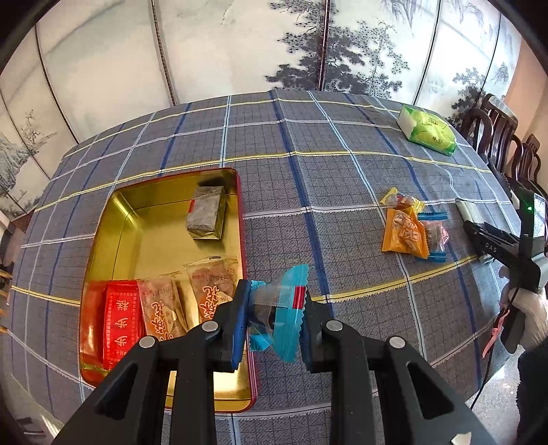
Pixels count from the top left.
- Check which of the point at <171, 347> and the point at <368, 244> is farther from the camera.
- Looks like the point at <368, 244>.
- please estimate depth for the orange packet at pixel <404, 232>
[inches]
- The camera is 8.2 inches from the orange packet at pixel <404, 232>.
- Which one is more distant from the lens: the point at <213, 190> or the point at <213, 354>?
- My answer is the point at <213, 190>.
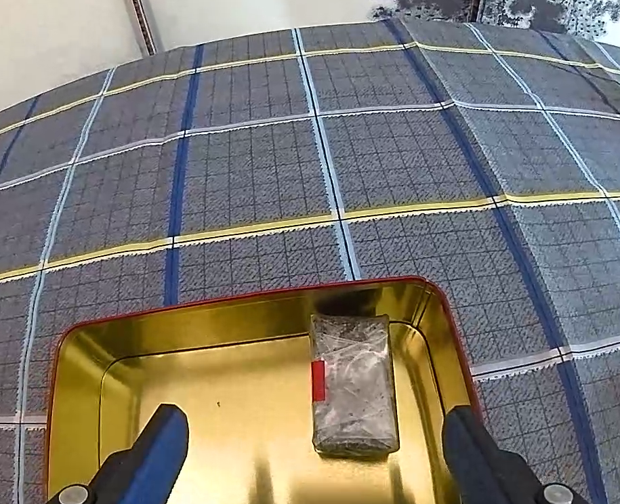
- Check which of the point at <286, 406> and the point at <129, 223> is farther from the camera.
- Looks like the point at <129, 223>.
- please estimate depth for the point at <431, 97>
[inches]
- The camera is 12.8 inches from the point at <431, 97>.
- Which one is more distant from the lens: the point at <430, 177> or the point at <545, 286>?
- My answer is the point at <430, 177>.
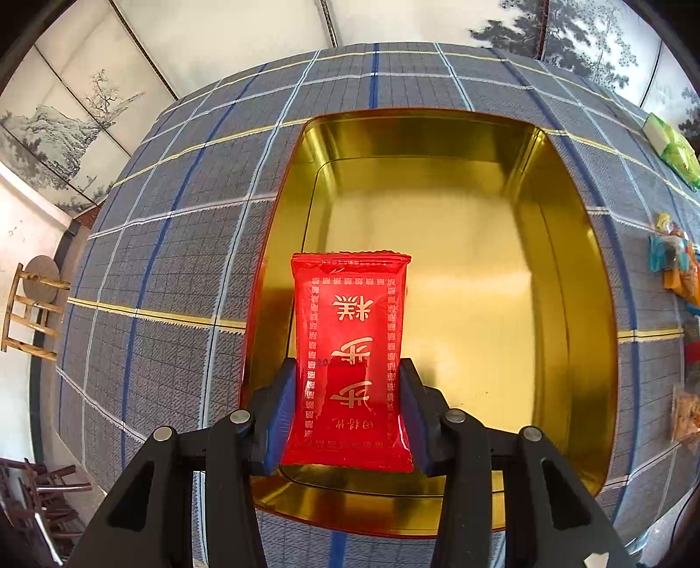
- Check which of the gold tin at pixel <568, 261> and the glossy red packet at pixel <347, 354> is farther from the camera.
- Looks like the gold tin.
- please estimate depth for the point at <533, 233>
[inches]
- The camera is 6.0 inches from the point at <533, 233>.
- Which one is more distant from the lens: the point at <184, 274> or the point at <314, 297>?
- My answer is the point at <184, 274>.
